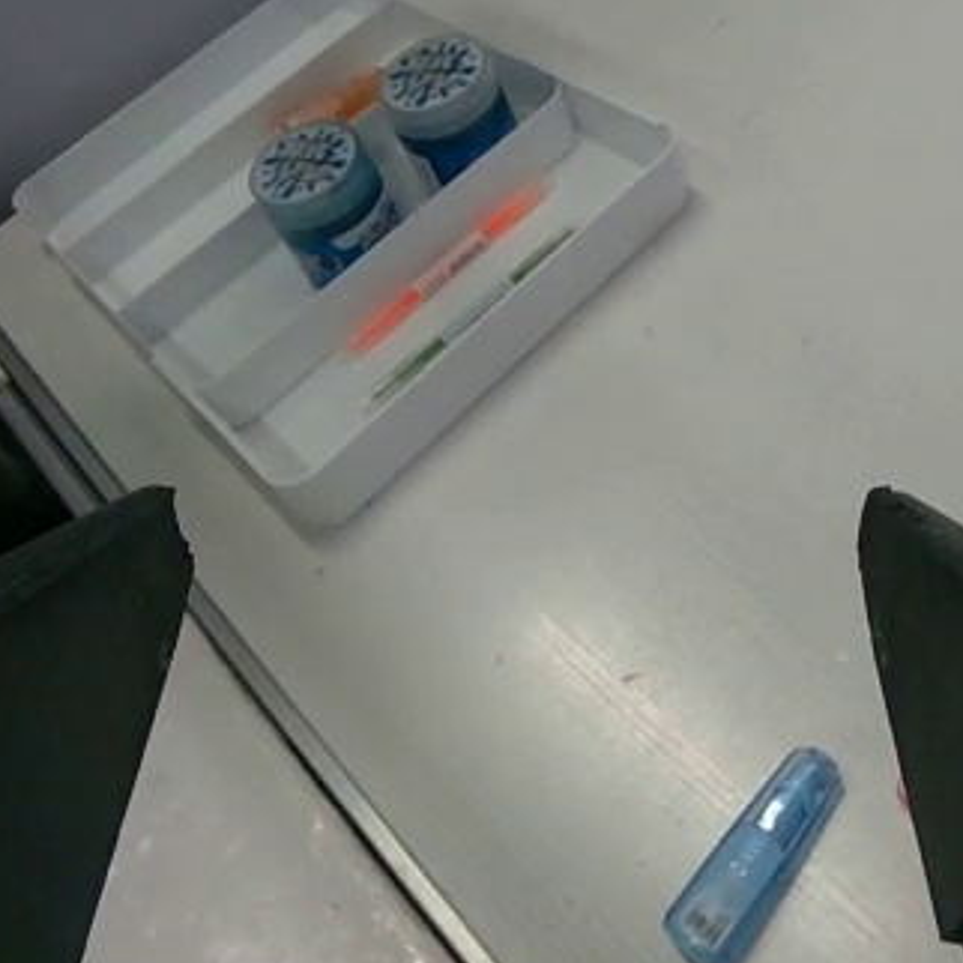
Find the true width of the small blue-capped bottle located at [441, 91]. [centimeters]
Around 6 centimeters

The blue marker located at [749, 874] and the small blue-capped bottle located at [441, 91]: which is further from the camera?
The small blue-capped bottle

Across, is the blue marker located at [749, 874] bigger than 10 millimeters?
Yes

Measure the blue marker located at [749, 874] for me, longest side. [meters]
Around 0.09 meters

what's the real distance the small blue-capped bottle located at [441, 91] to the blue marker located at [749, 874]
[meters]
Around 0.40 meters

